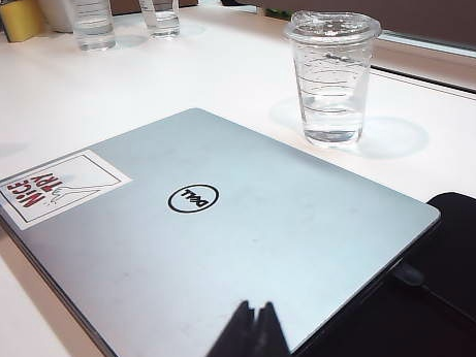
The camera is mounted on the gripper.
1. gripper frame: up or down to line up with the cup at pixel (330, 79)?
down
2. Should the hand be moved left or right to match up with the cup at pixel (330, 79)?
right
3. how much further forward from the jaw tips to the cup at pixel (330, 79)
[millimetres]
352 mm
